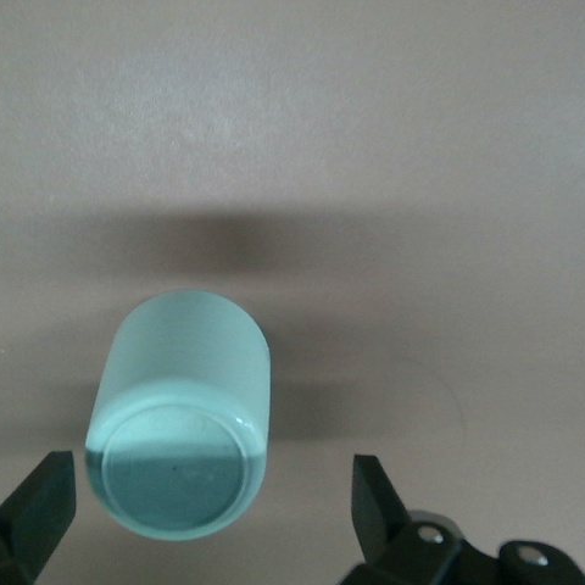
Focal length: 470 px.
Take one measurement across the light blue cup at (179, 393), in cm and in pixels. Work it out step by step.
Actual size ≈ 9.8 cm
Edge pixels: (168, 539), (188, 290)
Size in pixels = √((188 − 168)² + (539 − 290)²) = 250 px
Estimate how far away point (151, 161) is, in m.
0.198
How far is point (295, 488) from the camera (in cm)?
24.0
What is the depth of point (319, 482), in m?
0.240
